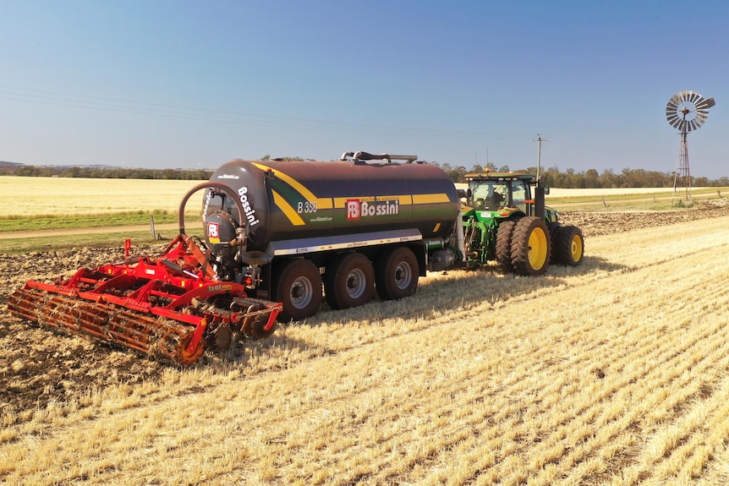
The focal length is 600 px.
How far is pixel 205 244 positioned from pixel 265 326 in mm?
2599

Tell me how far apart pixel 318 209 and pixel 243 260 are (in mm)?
1394

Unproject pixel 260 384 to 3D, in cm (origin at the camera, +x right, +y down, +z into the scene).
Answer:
(-108, 148, 632)

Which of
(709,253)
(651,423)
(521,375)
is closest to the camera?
(651,423)

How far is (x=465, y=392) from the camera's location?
612cm

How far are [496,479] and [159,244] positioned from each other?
16.8 m

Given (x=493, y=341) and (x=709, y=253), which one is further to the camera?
(x=709, y=253)

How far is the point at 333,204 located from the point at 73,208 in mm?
28851

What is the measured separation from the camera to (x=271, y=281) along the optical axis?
909 cm

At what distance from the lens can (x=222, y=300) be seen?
8594 millimetres

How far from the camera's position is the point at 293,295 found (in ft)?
30.7

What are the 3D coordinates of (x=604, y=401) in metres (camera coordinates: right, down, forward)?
(2.32, 1.53, 5.84)

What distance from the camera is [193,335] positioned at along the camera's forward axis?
6758 mm

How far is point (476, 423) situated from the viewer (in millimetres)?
5371

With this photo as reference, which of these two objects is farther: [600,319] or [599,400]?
[600,319]

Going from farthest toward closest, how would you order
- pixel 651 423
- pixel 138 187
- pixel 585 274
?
pixel 138 187
pixel 585 274
pixel 651 423

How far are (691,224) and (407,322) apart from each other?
22121 mm

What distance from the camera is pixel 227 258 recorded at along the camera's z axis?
909 cm

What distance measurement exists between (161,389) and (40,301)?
3666 mm

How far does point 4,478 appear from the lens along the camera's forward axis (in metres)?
4.37

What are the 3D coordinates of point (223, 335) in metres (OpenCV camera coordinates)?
(-1.66, 1.10, 7.15)

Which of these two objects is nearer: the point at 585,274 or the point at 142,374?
the point at 142,374

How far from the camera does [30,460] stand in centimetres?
459
